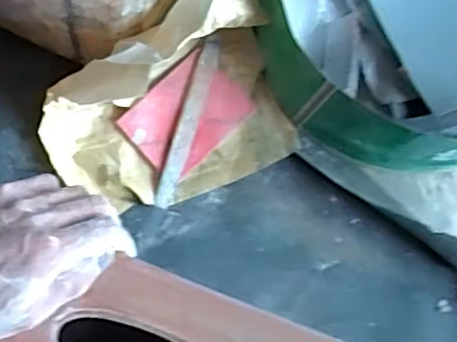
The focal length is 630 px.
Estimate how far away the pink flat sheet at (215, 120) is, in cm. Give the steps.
Opposite edges: (148, 163), (245, 74)
Physical span ≈ 11.5 cm
Apparent span = √((245 - 148)² + (163 - 74)²) = 132 px
Depth = focal length · physical span / apparent span = 630 · 11.5 / 132 = 54.9 cm
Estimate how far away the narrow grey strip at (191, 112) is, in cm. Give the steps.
Opposite edges: (215, 37), (160, 209)
Physical span ≈ 15.6 cm
Apparent span = √((215 - 160)² + (209 - 37)²) = 181 px
Depth = focal length · physical span / apparent span = 630 · 15.6 / 181 = 54.3 cm
